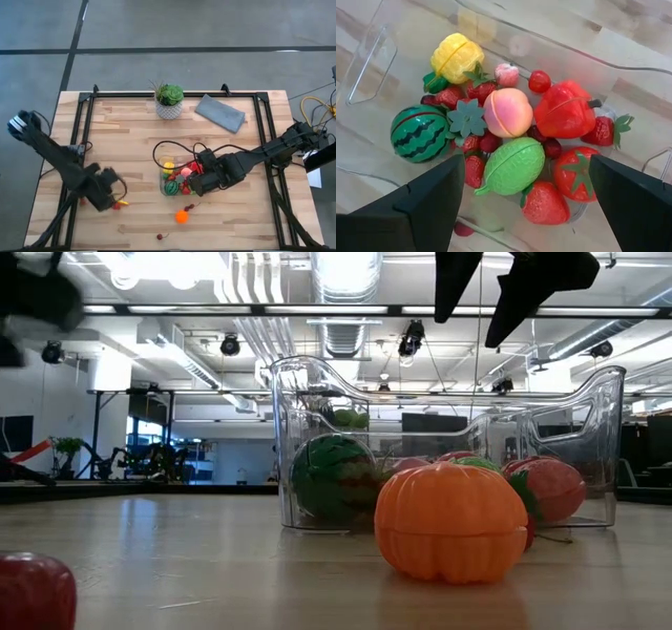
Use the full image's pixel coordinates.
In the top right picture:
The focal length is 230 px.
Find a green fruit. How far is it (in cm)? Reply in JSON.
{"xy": [514, 166], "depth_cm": 22.4}
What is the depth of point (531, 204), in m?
0.222
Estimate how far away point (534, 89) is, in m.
0.254
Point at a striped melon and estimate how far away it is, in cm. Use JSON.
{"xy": [420, 133], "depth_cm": 22.2}
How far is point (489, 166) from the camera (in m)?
0.228
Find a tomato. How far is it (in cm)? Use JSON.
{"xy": [577, 172], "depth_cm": 21.2}
